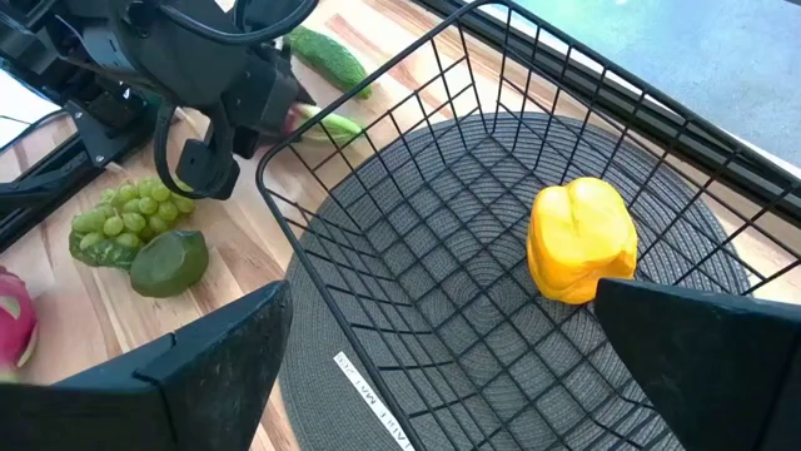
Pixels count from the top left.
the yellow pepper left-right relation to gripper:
right
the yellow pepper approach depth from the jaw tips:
0.15 meters
